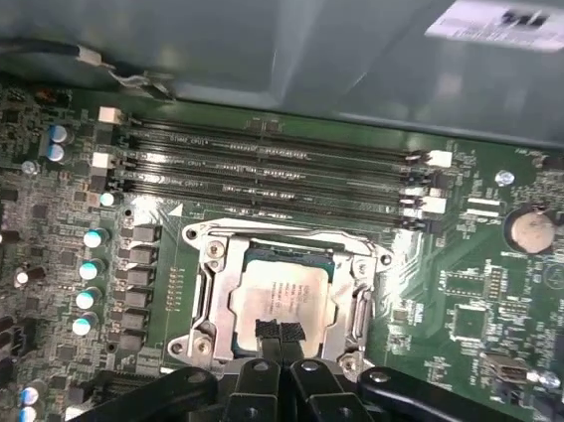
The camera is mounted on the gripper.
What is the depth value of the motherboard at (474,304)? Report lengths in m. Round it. 0.19
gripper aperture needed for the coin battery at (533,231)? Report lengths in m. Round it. 0.02
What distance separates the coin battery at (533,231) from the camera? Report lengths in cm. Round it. 19
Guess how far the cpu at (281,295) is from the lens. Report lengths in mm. 185
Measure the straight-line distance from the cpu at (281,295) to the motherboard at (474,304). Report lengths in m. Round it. 0.10
